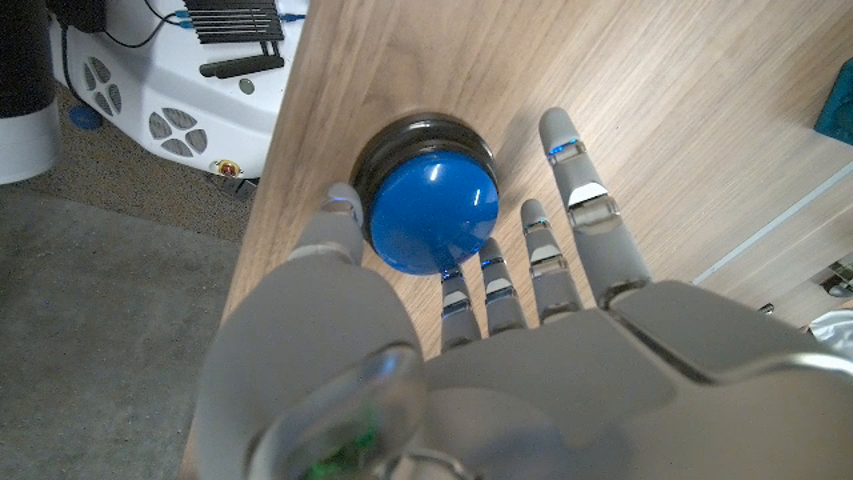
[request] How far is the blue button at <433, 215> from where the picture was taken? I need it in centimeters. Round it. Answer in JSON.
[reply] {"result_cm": 15}
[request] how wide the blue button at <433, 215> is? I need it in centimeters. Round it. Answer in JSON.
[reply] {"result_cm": 7}
